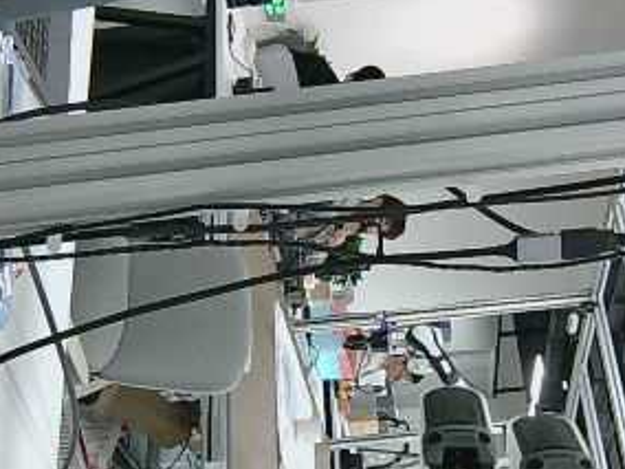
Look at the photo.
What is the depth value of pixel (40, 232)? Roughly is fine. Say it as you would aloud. Fifty-nine centimetres.
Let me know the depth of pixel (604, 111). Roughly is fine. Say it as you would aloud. Fifty-three centimetres.
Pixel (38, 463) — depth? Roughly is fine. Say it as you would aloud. One hundred nineteen centimetres.
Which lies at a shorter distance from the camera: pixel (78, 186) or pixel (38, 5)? Pixel (78, 186).
